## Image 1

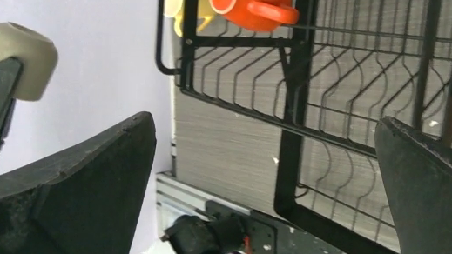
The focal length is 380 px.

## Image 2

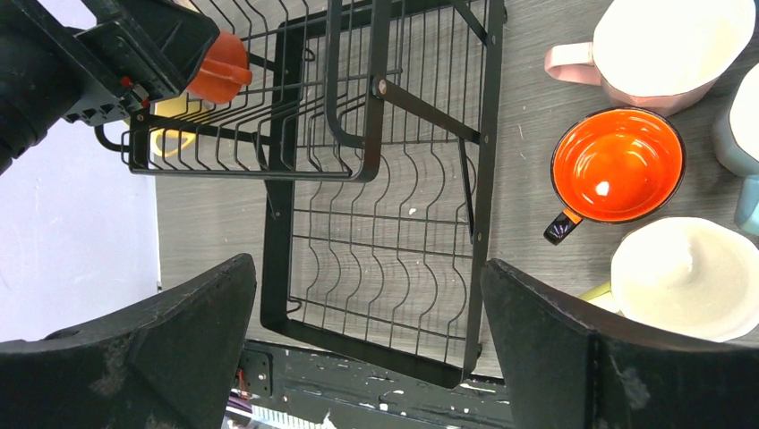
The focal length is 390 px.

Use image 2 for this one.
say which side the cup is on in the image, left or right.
right
